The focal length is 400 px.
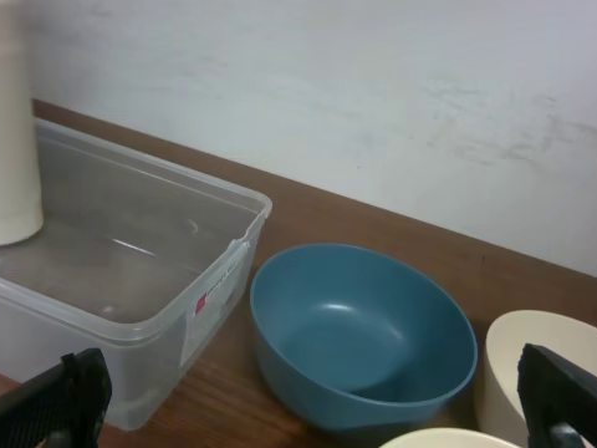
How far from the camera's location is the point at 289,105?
0.608m

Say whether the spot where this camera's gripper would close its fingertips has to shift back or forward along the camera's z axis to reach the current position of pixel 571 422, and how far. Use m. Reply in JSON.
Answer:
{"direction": "back", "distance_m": 0.019}

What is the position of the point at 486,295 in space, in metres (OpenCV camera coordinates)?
(0.227, 0.086, 0.480)

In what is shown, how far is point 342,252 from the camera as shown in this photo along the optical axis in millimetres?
367

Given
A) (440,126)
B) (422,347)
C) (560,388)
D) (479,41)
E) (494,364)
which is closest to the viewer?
(560,388)

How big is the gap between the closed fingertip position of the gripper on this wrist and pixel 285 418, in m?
0.210

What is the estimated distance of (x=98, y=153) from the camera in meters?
0.367

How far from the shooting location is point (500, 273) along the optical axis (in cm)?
53.5

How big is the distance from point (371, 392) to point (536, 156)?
420 millimetres

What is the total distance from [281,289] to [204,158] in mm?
384

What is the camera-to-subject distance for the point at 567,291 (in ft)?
1.747

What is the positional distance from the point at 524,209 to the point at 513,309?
0.602 feet

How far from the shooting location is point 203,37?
0.599m

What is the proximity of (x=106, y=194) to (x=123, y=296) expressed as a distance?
103 millimetres

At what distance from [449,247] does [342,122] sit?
238mm

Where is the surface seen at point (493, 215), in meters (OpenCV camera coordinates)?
(0.291, -0.012, 0.596)

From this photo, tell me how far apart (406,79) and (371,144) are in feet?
0.340

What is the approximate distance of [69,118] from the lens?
0.683 meters

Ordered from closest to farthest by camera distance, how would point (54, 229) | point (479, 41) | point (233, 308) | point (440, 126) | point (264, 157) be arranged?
point (233, 308), point (54, 229), point (479, 41), point (440, 126), point (264, 157)

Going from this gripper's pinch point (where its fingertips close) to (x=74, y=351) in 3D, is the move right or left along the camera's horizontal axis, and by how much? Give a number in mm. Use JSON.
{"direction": "left", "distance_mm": 118}

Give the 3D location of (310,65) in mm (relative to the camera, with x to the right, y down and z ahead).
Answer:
(17, -227, 575)

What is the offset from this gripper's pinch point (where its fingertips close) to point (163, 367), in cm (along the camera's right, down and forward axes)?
(-8.1, 5.0, 14.4)

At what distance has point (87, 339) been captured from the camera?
19.8cm

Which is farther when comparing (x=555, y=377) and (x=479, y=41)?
(x=479, y=41)

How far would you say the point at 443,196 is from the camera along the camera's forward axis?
1.979ft

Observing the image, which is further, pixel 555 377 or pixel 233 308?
pixel 233 308

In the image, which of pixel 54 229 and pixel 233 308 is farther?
pixel 54 229
